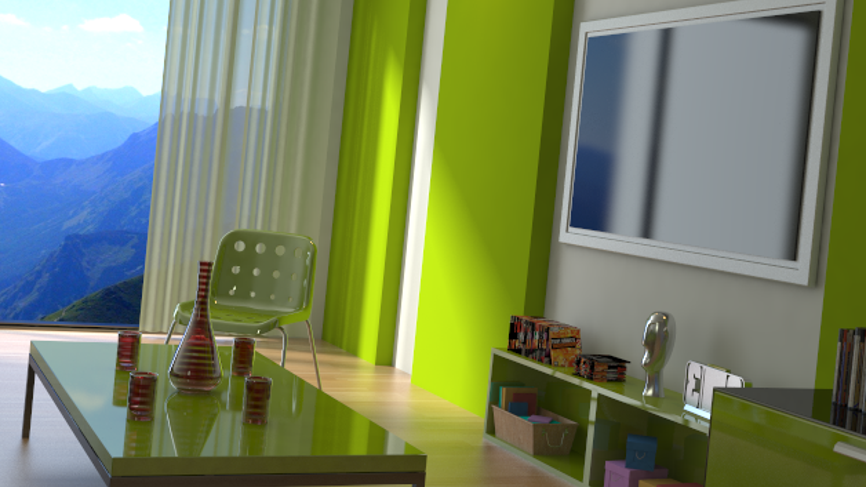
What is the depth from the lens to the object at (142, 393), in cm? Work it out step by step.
Edges: (144, 371), (139, 421)
True size parallel to the image plane: about 13.6 cm
Size in pixels = sqrt((144 - 139)^2 + (421 - 371)^2) = 50 px
Focal length: about 1220 px
Depth = focal length * true size / size in pixels = 1220 * 13.6 / 50 = 331.8 cm
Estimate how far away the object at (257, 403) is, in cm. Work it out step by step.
Edges: (258, 375), (253, 425)
True size parallel to the image plane: about 13.8 cm
Size in pixels = sqrt((258 - 253)^2 + (425 - 375)^2) = 50 px
Depth = focal length * true size / size in pixels = 1220 * 13.8 / 50 = 336.7 cm
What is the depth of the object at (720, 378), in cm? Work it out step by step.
Edges: (686, 369), (751, 385)
True size parallel to the image plane: about 21.6 cm
Size in pixels = sqrt((751 - 686)^2 + (385 - 369)^2) = 67 px
Depth = focal length * true size / size in pixels = 1220 * 21.6 / 67 = 393.3 cm
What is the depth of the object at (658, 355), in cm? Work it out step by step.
Edges: (662, 311), (651, 398)
True size parallel to the image plane: about 30.5 cm
Size in pixels = sqrt((662 - 651)^2 + (398 - 311)^2) = 88 px
Depth = focal length * true size / size in pixels = 1220 * 30.5 / 88 = 422.8 cm
